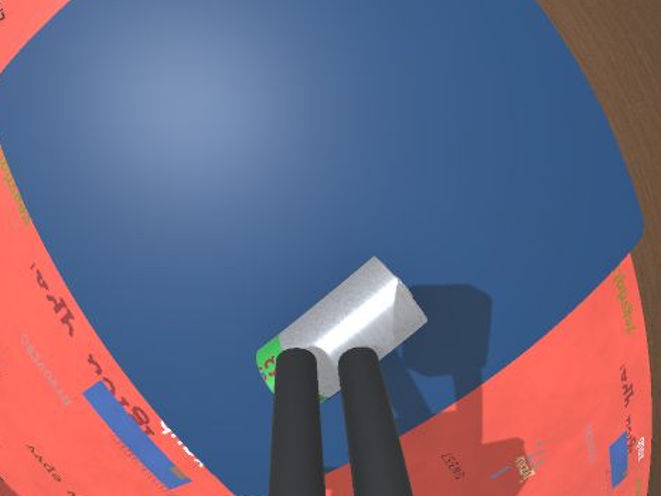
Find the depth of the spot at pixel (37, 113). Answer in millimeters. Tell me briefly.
Around 128mm.
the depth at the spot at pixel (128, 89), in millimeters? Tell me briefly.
132mm, roughly.
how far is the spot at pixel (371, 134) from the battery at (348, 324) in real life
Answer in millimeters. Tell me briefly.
Best guess: 79mm.
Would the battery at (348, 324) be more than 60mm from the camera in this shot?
yes
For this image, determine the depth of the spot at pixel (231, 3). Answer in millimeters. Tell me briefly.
Around 130mm.
